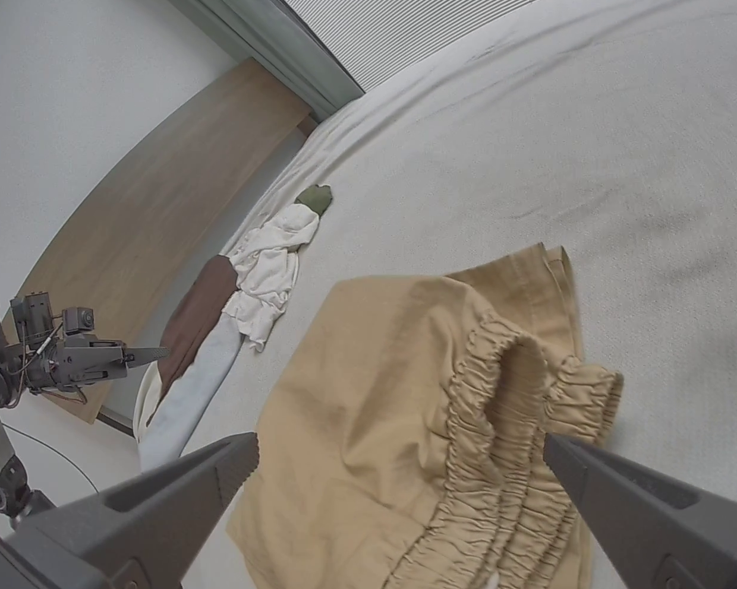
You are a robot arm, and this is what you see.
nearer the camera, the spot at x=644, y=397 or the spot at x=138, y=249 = spot at x=644, y=397
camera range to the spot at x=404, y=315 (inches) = 7.8
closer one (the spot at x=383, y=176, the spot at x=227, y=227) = spot at x=383, y=176
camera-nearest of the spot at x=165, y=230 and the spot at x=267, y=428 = spot at x=267, y=428
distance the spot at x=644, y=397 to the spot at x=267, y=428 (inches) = 10.0
